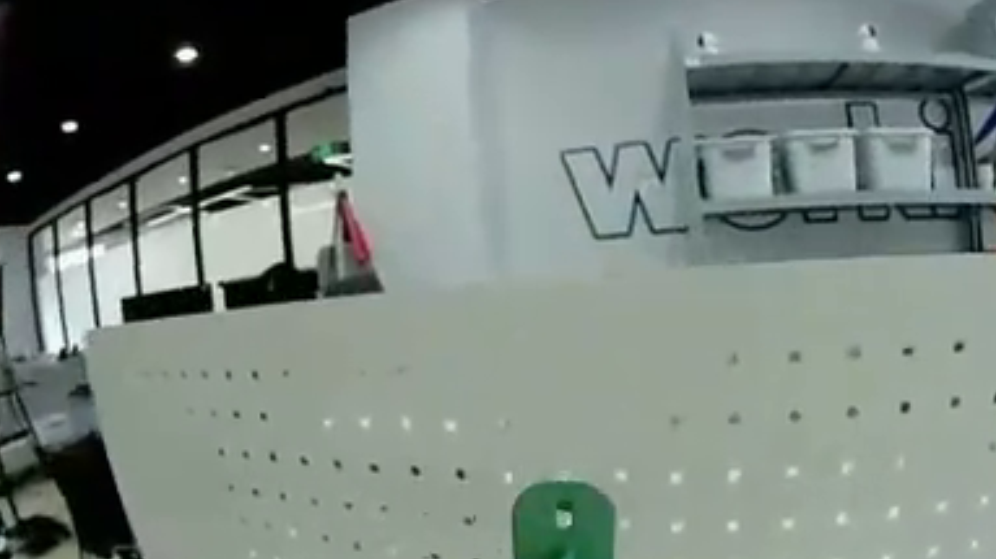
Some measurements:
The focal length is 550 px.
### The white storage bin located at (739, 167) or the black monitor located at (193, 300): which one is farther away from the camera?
black monitor

